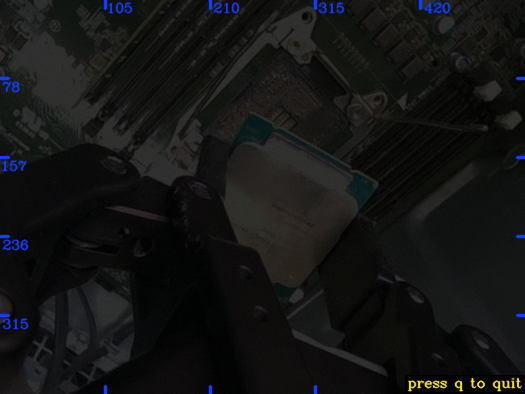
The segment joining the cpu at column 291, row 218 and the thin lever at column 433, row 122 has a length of 146 mm.
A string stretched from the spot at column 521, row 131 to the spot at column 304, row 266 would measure 173 mm.
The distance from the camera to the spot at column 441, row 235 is 250 mm.
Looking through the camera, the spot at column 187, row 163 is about 259 mm away.
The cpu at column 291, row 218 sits 144 mm from the camera.
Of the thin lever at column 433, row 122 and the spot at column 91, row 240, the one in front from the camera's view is the spot at column 91, row 240.
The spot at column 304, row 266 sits 152 mm from the camera.
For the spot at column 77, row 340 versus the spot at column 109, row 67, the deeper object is the spot at column 77, row 340.
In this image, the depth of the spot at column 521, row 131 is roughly 258 mm.
